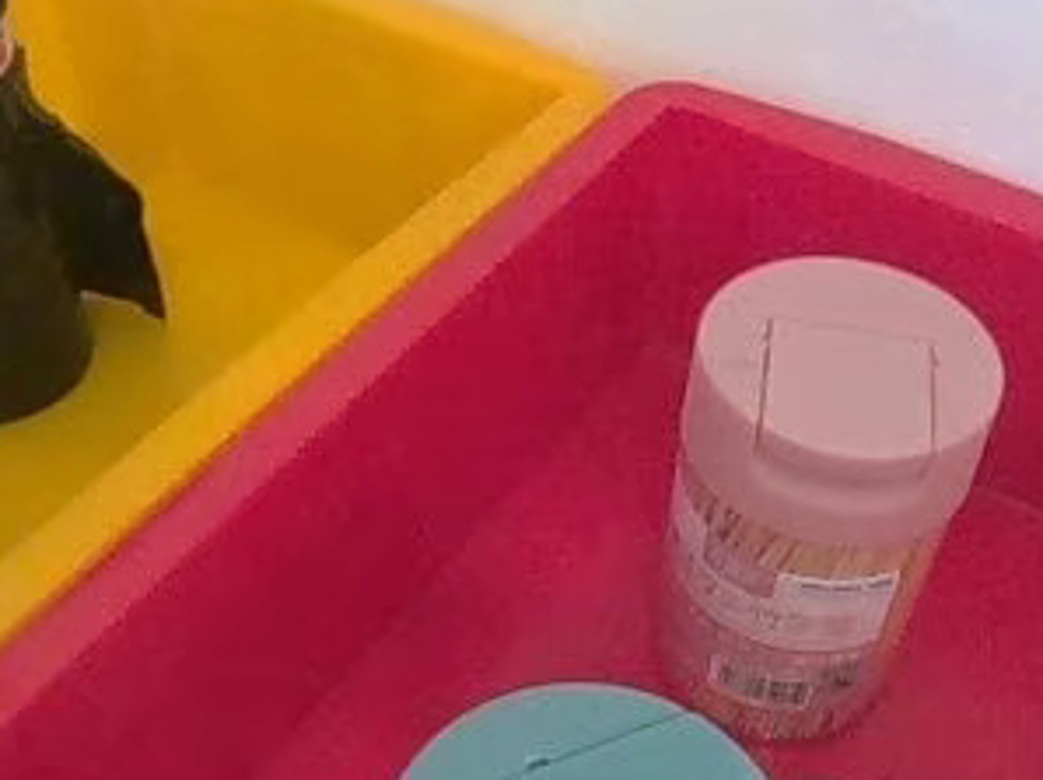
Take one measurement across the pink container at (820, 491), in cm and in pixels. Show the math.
Real span ≈ 4.6 cm
Edge pixels: (678, 447), (941, 542)
Apparent span = √((941 - 678)² + (542 - 447)²) = 280 px
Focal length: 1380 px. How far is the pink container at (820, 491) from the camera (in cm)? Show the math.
Distance = focal length × real span / apparent span = 1380 × 4.6 / 280 = 22.7 cm
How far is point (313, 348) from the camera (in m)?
0.24
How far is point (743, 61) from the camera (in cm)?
30.3
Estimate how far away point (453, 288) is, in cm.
25.0
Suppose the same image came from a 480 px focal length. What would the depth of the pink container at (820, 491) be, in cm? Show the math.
Distance = focal length × real span / apparent span = 480 × 4.6 / 280 = 7.9 cm
